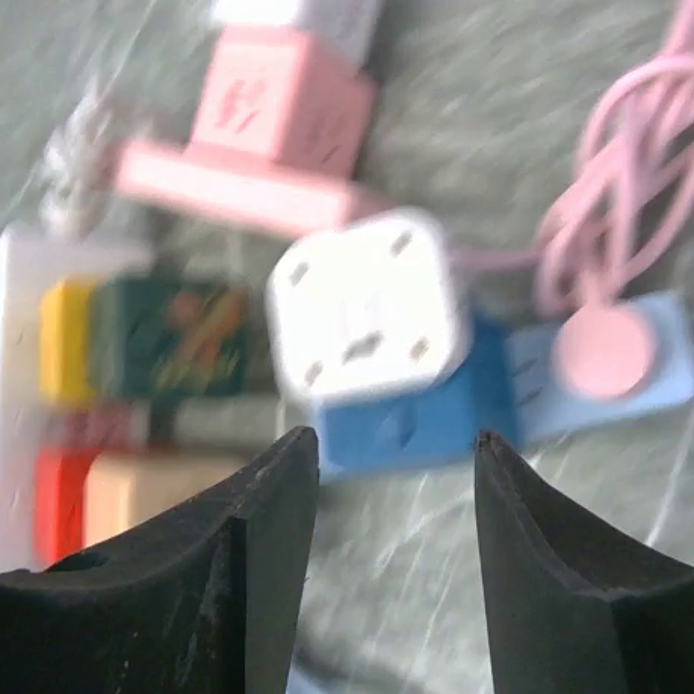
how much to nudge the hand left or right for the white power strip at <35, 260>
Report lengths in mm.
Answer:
199 millimeters to the left.
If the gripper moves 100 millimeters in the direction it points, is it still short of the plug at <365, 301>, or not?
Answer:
No
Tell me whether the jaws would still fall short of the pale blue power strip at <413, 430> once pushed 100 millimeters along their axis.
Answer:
No
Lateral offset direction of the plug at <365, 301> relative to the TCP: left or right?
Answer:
The plug at <365, 301>? left.
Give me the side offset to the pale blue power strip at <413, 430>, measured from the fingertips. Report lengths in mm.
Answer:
4 millimeters to the right, approximately.
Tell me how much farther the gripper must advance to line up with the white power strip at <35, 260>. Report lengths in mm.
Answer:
Around 182 millimeters forward.
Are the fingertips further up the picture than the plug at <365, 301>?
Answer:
No.
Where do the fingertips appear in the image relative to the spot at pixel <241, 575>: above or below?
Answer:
In the image, the fingertips are above the spot at pixel <241, 575>.
